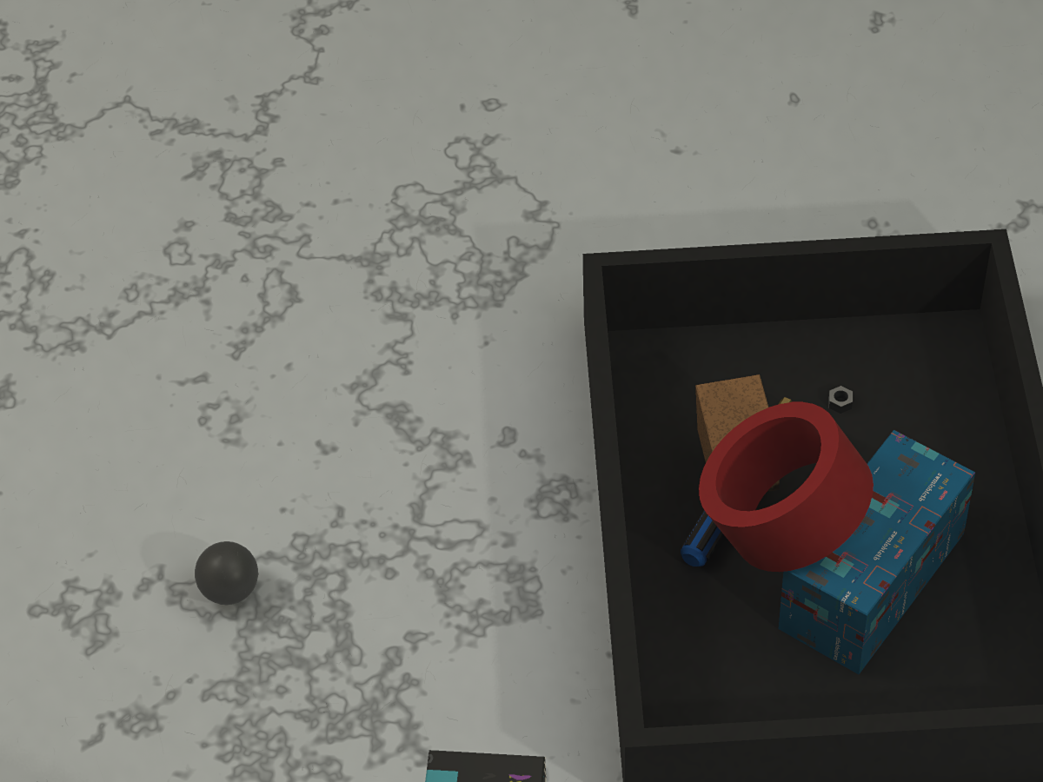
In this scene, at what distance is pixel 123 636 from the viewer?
1.64m

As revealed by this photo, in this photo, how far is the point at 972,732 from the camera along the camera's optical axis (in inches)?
58.98

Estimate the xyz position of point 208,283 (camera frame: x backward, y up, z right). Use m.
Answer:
(-1.834, 0.080, -0.233)

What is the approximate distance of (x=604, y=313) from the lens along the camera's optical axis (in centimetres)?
170.5

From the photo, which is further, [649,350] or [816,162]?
[816,162]

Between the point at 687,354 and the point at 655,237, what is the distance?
118mm

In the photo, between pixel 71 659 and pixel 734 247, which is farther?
pixel 734 247

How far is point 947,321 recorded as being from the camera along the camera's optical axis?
5.853ft

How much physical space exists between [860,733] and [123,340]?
63.4 cm

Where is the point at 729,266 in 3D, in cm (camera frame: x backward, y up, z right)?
(-173.9, 8.8, 14.7)

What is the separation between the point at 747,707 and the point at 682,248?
34.1 cm

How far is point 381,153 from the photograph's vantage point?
1.91m

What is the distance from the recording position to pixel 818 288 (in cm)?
176.3

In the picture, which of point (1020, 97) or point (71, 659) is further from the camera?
point (1020, 97)

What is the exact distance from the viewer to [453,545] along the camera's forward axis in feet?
5.51

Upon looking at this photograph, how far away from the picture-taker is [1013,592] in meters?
1.64

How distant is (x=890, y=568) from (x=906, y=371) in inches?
9.13

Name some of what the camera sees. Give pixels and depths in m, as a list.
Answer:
- box (880, 555): 1.573 m
